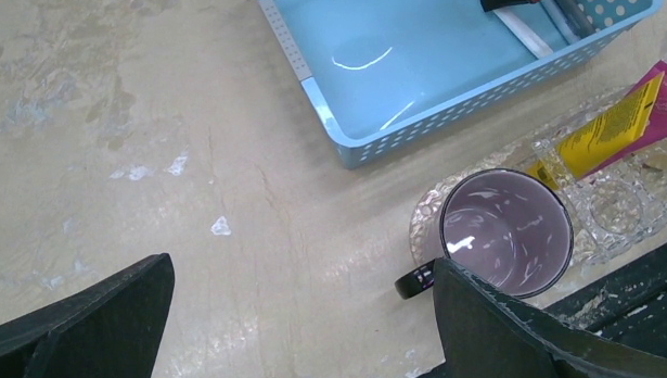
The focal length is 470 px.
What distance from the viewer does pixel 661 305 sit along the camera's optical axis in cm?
39.2

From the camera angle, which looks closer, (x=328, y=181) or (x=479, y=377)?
(x=479, y=377)

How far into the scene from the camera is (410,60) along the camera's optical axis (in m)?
0.45

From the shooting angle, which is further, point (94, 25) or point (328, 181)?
point (94, 25)

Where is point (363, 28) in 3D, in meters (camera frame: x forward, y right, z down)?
(0.455, 0.029, -0.156)

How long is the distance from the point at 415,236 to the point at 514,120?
0.15 metres

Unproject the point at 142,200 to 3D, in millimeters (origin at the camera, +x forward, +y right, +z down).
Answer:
(406, -168, 10)

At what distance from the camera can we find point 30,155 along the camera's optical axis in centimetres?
41.5

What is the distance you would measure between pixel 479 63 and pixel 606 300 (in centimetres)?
23.7

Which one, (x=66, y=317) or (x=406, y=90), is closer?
(x=66, y=317)

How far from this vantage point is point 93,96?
0.43m

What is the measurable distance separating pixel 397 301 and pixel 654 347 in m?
0.21

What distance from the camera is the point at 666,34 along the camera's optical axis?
18.26 inches

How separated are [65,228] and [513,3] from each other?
17.22 inches

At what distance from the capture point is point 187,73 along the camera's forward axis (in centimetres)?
44.0

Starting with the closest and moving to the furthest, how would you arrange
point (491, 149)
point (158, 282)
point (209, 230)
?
point (158, 282) < point (209, 230) < point (491, 149)

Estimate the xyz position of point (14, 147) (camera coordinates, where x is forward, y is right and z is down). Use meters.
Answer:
(0.417, -0.290, -0.038)

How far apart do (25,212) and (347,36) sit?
0.33m

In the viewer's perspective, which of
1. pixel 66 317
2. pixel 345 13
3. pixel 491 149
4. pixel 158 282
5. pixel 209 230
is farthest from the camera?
pixel 345 13

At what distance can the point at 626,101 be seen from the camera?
293mm

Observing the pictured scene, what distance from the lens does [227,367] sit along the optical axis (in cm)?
37.1

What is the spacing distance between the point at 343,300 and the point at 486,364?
0.29 meters

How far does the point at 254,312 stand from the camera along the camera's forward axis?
38.3cm
